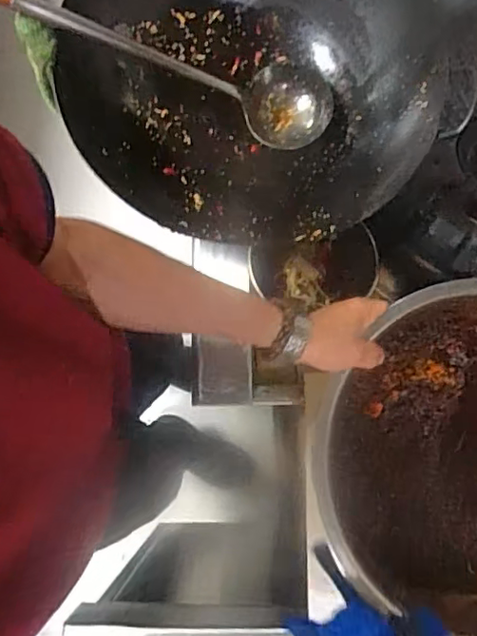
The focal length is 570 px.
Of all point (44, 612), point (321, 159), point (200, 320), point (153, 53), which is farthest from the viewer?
point (321, 159)

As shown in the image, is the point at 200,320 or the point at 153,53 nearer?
the point at 200,320

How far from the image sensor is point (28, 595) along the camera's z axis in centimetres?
42.6

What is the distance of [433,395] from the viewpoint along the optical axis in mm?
686

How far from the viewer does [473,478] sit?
699mm

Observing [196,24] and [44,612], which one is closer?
[44,612]

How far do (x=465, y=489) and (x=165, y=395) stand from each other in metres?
0.927

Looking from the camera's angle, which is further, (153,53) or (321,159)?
(321,159)

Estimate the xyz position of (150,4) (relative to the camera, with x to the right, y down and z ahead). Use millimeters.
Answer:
(-119, -427, 732)

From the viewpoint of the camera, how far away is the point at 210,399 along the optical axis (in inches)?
30.29

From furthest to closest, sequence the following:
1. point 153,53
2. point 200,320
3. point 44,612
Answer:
point 153,53 > point 200,320 > point 44,612

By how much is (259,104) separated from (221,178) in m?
0.125

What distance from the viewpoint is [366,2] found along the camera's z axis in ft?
2.286

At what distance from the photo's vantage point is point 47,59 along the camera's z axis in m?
0.634

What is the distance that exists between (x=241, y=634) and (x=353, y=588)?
8.15 inches

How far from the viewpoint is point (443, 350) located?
0.699m

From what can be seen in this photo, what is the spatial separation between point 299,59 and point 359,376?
1.439 feet

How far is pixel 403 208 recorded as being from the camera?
2.287ft

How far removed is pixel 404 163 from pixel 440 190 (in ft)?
0.200

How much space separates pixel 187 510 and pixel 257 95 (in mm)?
1086

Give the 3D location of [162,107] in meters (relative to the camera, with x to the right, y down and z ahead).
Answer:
(-0.104, -0.290, 0.755)

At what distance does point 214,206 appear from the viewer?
712mm

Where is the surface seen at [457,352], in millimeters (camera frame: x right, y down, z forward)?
(271, 38, 698)
